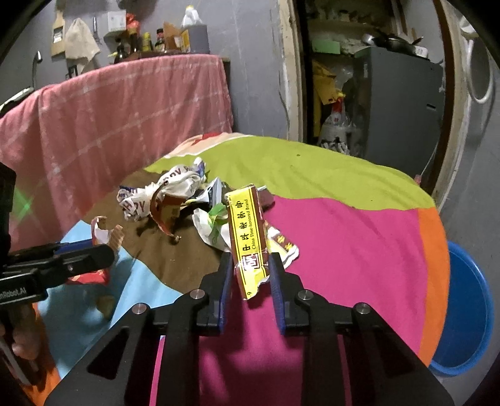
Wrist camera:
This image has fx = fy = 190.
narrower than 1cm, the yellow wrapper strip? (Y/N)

N

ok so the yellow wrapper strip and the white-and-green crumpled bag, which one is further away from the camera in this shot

the white-and-green crumpled bag

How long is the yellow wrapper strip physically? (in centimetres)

6.5cm

